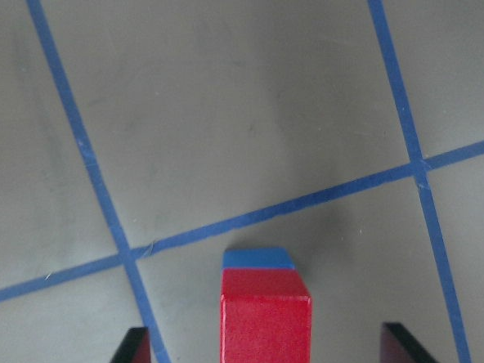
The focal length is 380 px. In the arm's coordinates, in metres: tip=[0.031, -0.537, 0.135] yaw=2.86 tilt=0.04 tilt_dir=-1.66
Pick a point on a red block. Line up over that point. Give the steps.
Red block: pixel (264, 302)
Spot straight below the gripper: (258, 304)
Offset right in the picture: about 0.004 m
Offset up in the picture: about 0.001 m
Picture right, in the arm's axes = (cos(yaw), sin(yaw)) = (cos(2.86), sin(2.86)) = (-0.961, 0.278)
Picture up, in the arm's axes = (-sin(yaw), cos(yaw)) = (-0.278, -0.961)
Move = offset right * picture right + offset up * picture up = 0.004 * (-0.961, 0.278) + 0.001 * (-0.278, -0.961) = (-0.004, 0.000) m
New position = tip + move = (0.031, -0.537) + (-0.004, 0.000) = (0.027, -0.537) m
Length of the move = sqrt((-0.004)^2 + 0.000^2) = 0.004 m
Lined up before moving (within 0.02 m)? 0.004 < 0.02, so yes
